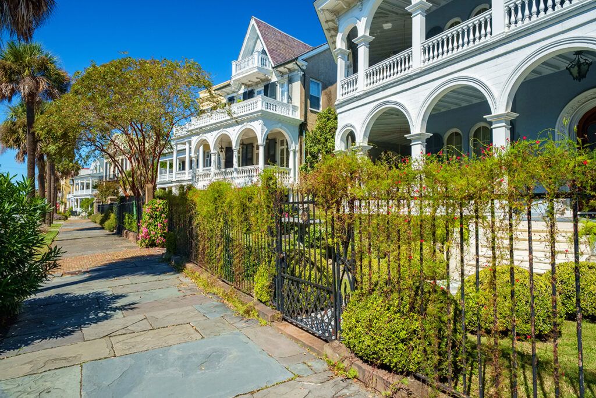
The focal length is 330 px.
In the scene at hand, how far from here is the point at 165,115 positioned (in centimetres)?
1412

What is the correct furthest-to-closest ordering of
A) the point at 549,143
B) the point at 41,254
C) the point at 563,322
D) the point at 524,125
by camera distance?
the point at 524,125 → the point at 41,254 → the point at 563,322 → the point at 549,143

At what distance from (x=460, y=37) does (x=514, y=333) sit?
33.8 ft

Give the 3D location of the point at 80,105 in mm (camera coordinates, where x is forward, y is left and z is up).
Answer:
(13133, 8584, 3700)

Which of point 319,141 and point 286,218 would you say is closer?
point 286,218

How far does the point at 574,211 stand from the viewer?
94.3 inches

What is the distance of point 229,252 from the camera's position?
7.56m

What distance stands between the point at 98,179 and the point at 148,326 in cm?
6417

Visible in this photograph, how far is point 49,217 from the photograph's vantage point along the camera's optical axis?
29656 mm

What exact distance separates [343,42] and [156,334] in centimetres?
1394

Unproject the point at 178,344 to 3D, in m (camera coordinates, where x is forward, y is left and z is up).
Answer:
(4.86, 1.74, -2.12)

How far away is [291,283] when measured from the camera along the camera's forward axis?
547cm

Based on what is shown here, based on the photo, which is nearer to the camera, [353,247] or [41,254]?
[353,247]

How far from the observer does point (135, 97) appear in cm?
1330

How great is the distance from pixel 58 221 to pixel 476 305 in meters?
50.1

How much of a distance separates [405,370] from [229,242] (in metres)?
5.00

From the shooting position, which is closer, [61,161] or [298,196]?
[298,196]

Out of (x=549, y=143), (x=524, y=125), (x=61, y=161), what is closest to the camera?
(x=549, y=143)

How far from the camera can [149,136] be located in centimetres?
1543

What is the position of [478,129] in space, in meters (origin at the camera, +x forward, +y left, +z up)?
(13.06, -7.07, 2.74)

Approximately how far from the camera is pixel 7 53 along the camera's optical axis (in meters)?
20.6

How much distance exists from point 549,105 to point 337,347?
10.8m

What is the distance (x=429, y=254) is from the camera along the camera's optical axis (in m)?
3.20
